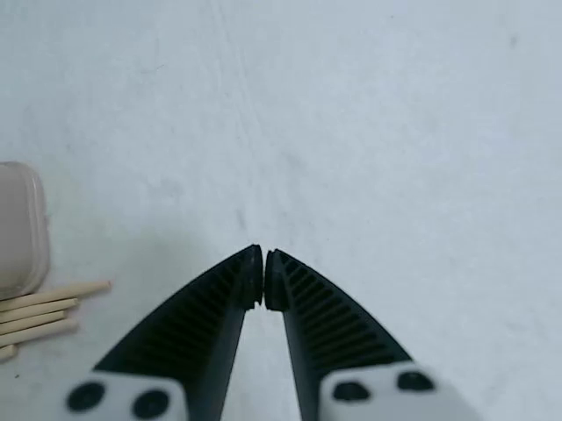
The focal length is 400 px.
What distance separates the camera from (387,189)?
206 millimetres

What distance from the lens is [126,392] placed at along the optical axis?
73 millimetres

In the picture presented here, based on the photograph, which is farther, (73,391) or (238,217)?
(238,217)

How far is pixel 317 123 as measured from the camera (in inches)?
8.40

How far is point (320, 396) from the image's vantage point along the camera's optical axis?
0.244 ft

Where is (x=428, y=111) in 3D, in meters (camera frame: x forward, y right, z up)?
(0.210, 0.080, 0.049)

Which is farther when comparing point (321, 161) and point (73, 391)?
point (321, 161)

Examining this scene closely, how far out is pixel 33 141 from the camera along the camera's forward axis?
8.76 inches

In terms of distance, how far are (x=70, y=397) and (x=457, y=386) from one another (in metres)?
0.18

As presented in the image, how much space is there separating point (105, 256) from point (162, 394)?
0.504 ft

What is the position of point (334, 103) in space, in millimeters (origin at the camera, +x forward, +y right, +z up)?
(214, 31, 54)

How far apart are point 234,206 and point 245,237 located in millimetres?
17

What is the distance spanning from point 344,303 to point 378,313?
0.10m

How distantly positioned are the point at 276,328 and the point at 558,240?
146 millimetres

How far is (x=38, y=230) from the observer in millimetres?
209

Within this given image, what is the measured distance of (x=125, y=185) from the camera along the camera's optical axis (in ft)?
0.71

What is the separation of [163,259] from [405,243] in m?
0.12

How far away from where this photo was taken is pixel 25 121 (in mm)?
225

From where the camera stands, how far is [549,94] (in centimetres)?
20.7

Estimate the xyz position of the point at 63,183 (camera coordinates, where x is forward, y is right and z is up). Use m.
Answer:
(0.218, -0.115, 0.011)

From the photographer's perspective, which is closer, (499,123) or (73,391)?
(73,391)
